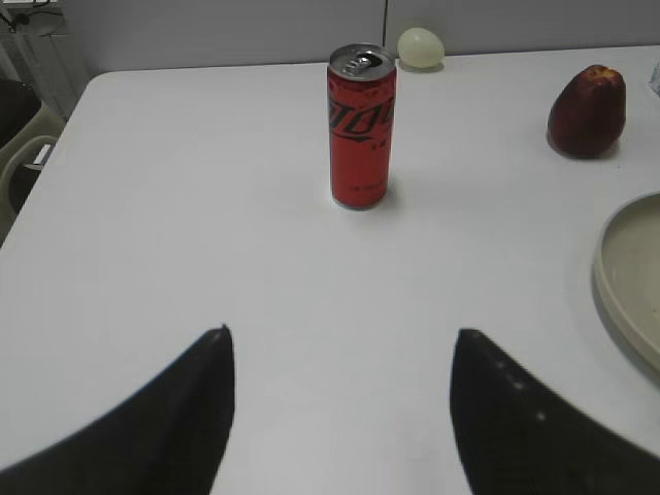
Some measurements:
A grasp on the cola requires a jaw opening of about 5 cm.
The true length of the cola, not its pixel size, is 15 cm.
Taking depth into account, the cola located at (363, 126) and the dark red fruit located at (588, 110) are 24 cm apart.
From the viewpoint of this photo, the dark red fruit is 48 cm away.
